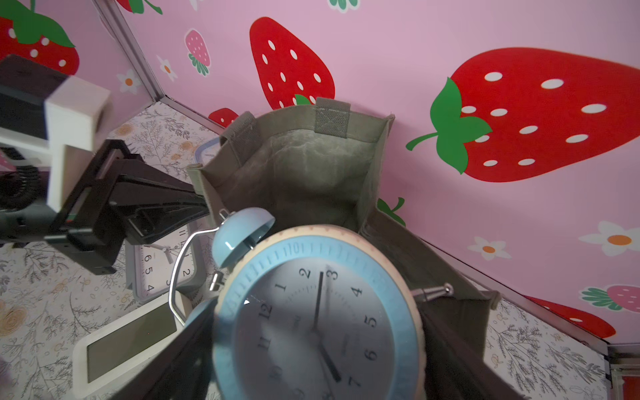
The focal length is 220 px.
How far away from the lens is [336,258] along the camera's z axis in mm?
79

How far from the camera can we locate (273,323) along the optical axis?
8.0cm

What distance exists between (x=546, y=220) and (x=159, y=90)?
930 millimetres

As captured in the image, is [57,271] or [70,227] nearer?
[70,227]

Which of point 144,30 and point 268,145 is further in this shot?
point 144,30

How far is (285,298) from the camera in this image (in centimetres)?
8.1

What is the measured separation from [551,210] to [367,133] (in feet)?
0.934

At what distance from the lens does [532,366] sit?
367 mm

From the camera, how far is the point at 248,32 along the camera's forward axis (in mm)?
382

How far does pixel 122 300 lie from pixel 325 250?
1.555ft

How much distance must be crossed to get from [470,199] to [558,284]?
0.212 metres

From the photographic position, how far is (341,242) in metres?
0.078

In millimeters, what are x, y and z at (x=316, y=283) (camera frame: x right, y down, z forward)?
(0, 29, 80)

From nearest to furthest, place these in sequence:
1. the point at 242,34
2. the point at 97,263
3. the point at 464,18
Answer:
1. the point at 97,263
2. the point at 464,18
3. the point at 242,34

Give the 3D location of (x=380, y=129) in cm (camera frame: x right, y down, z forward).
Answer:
(7.1, -6.9, 24.8)

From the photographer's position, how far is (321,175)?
0.307 meters

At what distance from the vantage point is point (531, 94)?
0.790 feet

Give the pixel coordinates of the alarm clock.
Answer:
(318,322)
